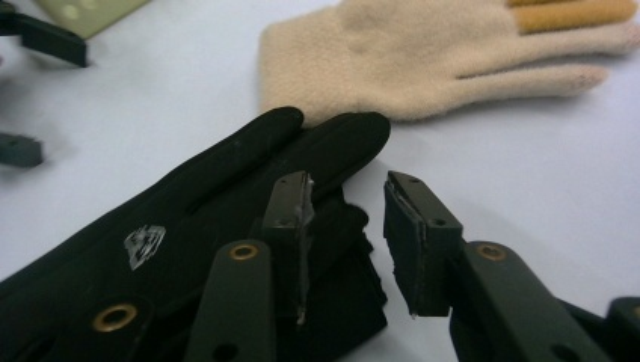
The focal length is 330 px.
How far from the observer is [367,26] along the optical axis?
0.17 metres

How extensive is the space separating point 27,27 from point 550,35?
0.32 metres

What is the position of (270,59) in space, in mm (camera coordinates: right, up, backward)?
(-26, 67, -178)

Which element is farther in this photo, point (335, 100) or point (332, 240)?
point (335, 100)

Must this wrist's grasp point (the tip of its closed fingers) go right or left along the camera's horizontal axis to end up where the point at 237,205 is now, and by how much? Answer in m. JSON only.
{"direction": "left", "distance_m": 0.039}

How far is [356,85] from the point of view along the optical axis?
16.4 cm

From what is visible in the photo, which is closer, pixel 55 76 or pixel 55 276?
pixel 55 276

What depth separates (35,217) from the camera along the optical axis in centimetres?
17.9

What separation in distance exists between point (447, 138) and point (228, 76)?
139mm

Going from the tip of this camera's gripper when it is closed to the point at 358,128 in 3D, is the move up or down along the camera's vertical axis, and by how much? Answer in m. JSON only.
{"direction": "up", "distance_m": 0.031}

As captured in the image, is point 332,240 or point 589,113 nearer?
point 332,240

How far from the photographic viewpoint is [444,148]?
0.508ft

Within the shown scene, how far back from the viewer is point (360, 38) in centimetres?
17.2

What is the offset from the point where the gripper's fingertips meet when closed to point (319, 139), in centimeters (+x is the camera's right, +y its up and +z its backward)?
(-0.9, 2.6, -2.7)

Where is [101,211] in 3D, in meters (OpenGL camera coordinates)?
(-0.116, -0.016, -0.174)

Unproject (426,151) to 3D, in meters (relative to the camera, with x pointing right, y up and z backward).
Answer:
(0.051, 0.014, -0.156)

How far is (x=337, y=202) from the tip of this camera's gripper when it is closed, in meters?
0.008

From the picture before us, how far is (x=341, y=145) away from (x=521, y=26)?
0.12 metres

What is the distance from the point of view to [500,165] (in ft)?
0.48

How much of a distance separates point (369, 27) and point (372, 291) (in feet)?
0.43

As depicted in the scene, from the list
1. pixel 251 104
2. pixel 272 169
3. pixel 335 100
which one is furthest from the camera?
pixel 251 104

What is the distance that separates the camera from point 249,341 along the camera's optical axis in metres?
0.05

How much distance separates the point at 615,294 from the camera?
0.376 feet

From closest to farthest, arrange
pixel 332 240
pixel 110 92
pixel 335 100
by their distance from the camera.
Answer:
pixel 332 240, pixel 335 100, pixel 110 92

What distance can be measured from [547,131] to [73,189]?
24.9 centimetres

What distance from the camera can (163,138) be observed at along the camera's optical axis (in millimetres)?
193
